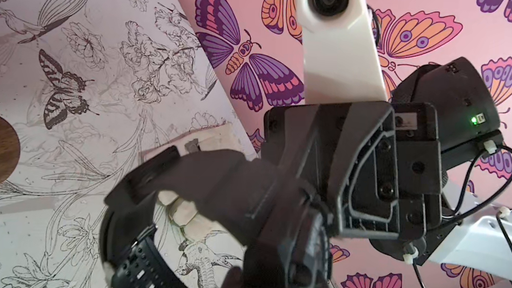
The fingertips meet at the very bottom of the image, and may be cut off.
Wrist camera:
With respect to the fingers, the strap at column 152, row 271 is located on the left.
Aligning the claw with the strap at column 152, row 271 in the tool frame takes 48 mm left and 22 mm down.
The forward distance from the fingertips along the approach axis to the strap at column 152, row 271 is 22 mm.
